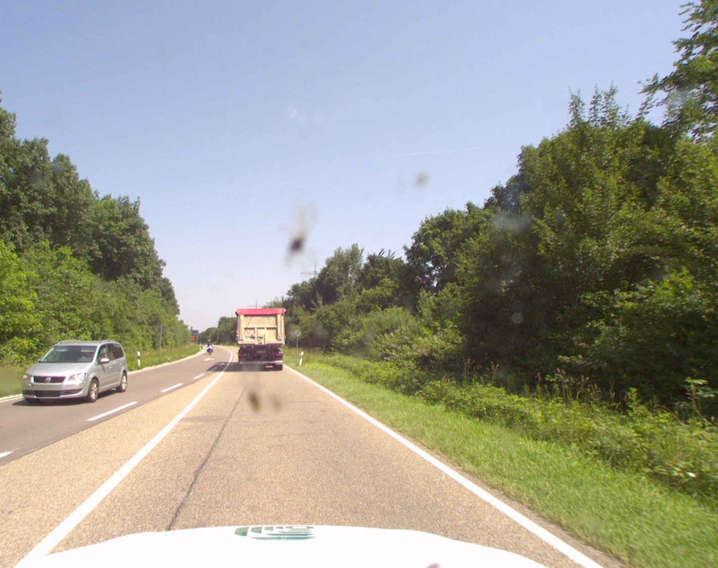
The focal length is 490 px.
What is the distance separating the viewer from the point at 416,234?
160 feet

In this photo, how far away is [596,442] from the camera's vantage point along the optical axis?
7.19 m

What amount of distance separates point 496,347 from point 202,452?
11.8m

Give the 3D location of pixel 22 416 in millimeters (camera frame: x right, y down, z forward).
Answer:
(-7369, 2806, 9371)

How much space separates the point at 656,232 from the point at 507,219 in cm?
396

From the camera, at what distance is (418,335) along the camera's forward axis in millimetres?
26231

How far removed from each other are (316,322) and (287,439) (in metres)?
48.9

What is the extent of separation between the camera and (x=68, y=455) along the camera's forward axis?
19.6 feet

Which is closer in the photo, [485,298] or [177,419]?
[177,419]

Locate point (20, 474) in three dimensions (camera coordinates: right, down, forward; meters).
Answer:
(-3.99, 2.20, 4.97)

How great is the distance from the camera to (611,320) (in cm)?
1229

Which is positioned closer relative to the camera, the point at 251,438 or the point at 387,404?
the point at 251,438

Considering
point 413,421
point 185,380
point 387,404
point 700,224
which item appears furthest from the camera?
point 185,380

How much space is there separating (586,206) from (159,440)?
12643 mm

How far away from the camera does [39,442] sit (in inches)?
262

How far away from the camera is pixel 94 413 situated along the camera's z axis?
32.6ft

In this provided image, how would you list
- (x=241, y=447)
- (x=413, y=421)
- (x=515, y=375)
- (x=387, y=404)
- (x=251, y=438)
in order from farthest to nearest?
1. (x=515, y=375)
2. (x=387, y=404)
3. (x=413, y=421)
4. (x=251, y=438)
5. (x=241, y=447)

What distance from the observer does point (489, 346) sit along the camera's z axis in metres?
16.4

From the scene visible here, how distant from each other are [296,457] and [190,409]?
5.33m

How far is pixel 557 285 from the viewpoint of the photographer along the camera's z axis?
581 inches

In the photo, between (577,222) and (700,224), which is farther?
(577,222)

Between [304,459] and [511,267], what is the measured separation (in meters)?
11.5

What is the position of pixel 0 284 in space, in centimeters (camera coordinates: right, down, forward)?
(-1648, -12, 2011)
